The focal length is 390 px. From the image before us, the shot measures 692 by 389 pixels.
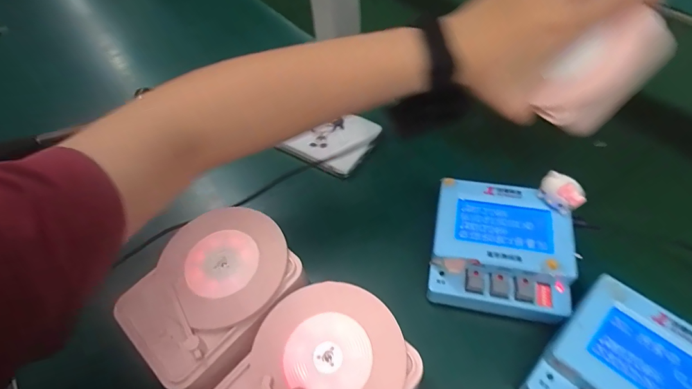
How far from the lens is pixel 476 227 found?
31.3cm

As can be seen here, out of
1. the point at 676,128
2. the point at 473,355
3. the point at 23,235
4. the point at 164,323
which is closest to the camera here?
the point at 23,235

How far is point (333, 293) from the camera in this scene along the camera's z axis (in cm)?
28.4

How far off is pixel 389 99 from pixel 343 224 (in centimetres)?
14.8

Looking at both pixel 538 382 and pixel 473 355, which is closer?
pixel 538 382

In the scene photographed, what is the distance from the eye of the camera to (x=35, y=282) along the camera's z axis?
20.3 centimetres

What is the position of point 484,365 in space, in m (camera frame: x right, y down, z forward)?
(0.110, 0.136, 0.311)

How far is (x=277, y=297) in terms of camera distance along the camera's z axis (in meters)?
0.292

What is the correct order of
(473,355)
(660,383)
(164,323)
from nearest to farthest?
(660,383)
(164,323)
(473,355)

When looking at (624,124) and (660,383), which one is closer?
(660,383)

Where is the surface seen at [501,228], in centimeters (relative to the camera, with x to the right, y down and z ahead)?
(12.4, 2.7, 31.1)

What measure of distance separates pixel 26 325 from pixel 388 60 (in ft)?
0.938

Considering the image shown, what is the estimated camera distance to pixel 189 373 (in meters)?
0.268

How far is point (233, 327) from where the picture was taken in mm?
280

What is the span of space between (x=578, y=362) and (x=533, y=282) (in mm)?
63

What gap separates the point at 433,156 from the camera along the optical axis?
42.7 cm

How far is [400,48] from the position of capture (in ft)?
0.985

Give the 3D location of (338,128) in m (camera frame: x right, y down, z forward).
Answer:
(-0.008, -0.073, 0.431)

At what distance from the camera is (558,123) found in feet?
1.025

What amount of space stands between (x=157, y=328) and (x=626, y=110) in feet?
1.611

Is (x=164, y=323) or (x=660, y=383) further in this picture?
(x=164, y=323)

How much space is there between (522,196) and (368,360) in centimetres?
18.0

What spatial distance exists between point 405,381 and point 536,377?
90 mm
